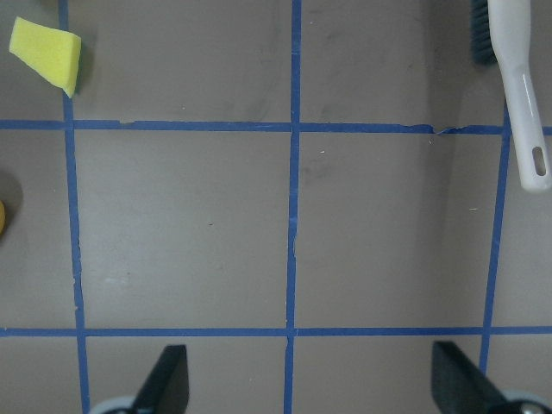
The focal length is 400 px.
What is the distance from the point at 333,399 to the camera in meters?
0.493

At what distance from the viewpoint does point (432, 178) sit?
0.453 metres

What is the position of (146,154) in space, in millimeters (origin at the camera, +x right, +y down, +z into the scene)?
(-149, -55, 439)

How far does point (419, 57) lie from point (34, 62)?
39.7 cm

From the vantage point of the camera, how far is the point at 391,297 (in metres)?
0.474

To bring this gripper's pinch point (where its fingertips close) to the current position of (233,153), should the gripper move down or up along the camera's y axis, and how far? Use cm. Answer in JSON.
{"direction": "up", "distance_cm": 11.6}

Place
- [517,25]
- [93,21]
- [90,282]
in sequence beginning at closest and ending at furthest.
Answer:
[517,25] → [93,21] → [90,282]

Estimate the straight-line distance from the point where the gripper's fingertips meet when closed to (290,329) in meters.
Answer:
0.329

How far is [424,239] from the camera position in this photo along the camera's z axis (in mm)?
464

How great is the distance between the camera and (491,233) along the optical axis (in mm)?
465

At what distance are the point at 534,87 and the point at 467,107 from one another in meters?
0.077

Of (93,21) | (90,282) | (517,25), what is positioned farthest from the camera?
(90,282)

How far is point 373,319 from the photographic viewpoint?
1.568ft

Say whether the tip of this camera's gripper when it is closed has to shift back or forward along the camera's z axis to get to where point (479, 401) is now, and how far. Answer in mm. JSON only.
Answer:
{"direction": "back", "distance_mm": 48}

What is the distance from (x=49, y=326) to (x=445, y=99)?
0.523m

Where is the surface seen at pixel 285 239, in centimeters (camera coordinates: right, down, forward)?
(0.6, 4.0, 45.9)

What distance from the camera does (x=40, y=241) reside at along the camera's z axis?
0.451 meters

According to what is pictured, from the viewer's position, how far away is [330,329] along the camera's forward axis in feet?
1.567

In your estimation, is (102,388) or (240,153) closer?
(240,153)

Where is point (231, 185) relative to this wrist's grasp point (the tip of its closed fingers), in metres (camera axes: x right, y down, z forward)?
(-0.066, -0.082, 0.288)

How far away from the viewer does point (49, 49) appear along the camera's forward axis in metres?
0.393

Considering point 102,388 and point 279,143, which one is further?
point 102,388

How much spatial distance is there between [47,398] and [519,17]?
66.7cm

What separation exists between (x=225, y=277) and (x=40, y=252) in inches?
8.36

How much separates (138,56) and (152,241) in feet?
0.662

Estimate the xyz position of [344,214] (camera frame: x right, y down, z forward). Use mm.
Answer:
(73, 11, 456)
